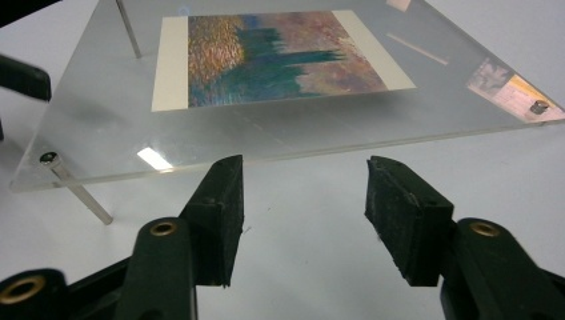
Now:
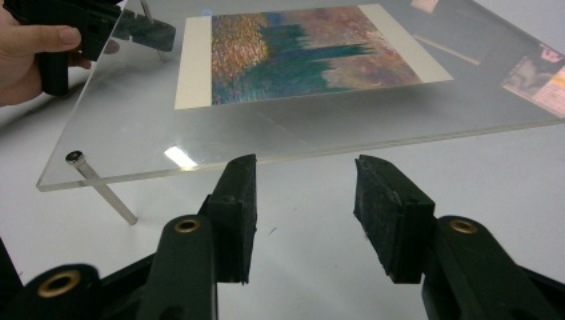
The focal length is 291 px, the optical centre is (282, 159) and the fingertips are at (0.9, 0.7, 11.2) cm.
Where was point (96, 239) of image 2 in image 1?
[69, 240]
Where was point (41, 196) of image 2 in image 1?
[13, 198]
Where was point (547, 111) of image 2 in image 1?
[505, 111]
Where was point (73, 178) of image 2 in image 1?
[47, 179]
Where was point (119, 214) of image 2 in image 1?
[94, 214]
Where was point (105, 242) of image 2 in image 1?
[79, 242]
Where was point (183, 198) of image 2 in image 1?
[160, 198]
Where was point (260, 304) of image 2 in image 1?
[240, 304]
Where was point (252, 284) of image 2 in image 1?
[233, 286]
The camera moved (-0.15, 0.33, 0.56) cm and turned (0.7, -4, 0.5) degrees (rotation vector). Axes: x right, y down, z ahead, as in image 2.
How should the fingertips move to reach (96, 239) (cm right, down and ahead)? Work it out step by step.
In image 1: (69, 240)
Lens distortion: small
With the camera's turn undone = (69, 240) rotated by (-0.7, 4, -0.5) degrees = (99, 242)
Shift in x = 99 − 96 = 3 px, too small to triangulate
Depth ≈ 19.4 cm
Right of the camera = (x − centre x) × depth ÷ focal length = (96 − 282) × 19.4 ÷ 291 = -12.4 cm
Down from the camera = (y − centre y) × depth ÷ focal length = (239 − 159) × 19.4 ÷ 291 = 5.3 cm
Offset = (right, down, depth) − fingertips = (-12.4, 5.3, 19.4) − (0.9, 0.7, 11.2) = (-13.3, 4.6, 8.2) cm
Between the fingers? no
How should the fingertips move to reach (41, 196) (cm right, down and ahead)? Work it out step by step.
In image 1: (13, 198)
Lens distortion: small
With the camera's turn undone = (13, 198) rotated by (-0.7, 4, -0.5) degrees = (48, 201)
Shift in x = 48 − 41 = 7 px, too small to triangulate
Depth ≈ 23.3 cm
Right of the camera ≈ -19.5 cm
Down from the camera ≈ 3.0 cm
Offset = (right, down, depth) − fingertips = (-19.5, 3.0, 23.3) − (0.9, 0.7, 11.2) = (-20.4, 2.3, 12.1) cm
Between the fingers? no
